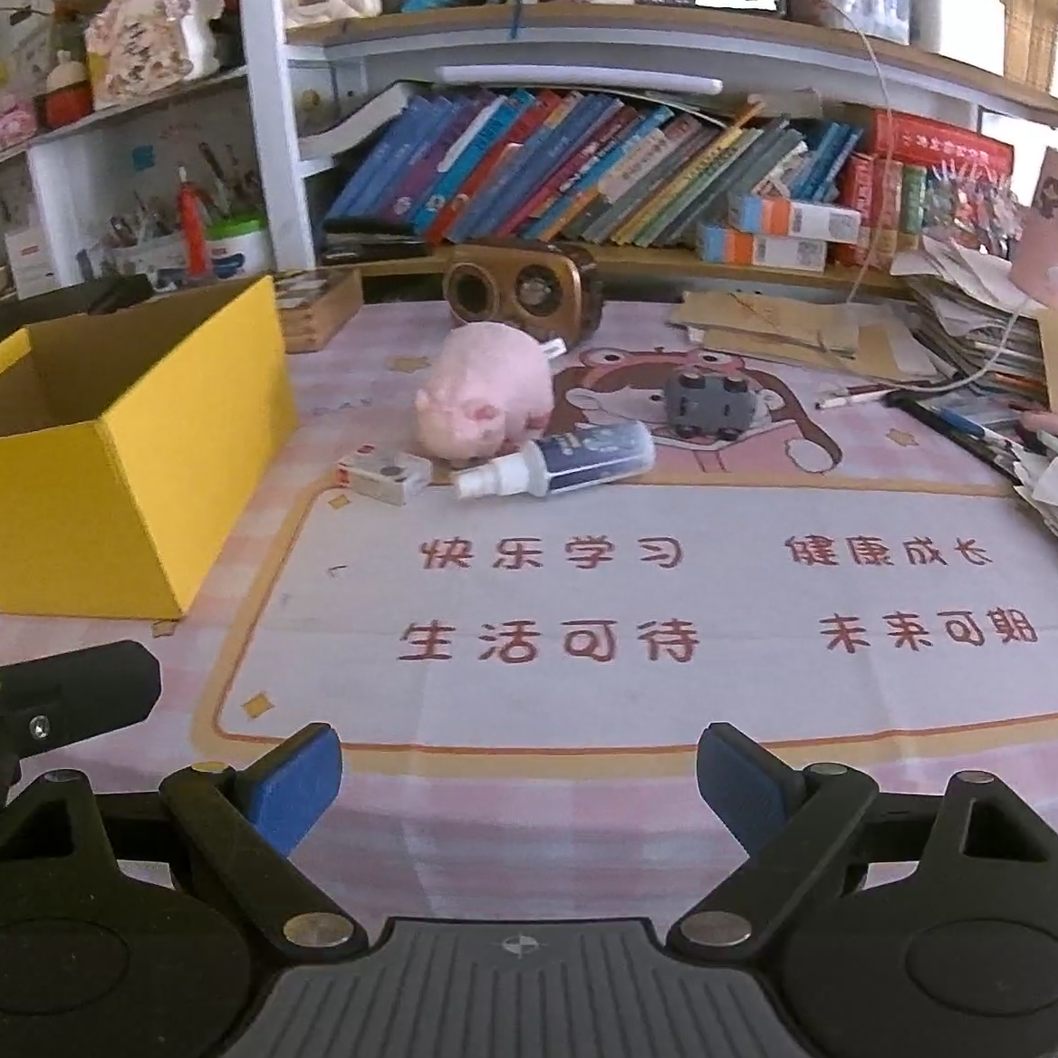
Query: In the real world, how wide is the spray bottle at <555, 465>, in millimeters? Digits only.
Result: 34
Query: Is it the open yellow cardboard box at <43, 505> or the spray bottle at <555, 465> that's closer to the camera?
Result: open yellow cardboard box
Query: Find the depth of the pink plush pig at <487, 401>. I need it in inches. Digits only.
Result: 15.0
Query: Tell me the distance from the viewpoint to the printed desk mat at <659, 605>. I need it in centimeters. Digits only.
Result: 31.6
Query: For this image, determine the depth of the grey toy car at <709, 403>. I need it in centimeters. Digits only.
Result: 42.1
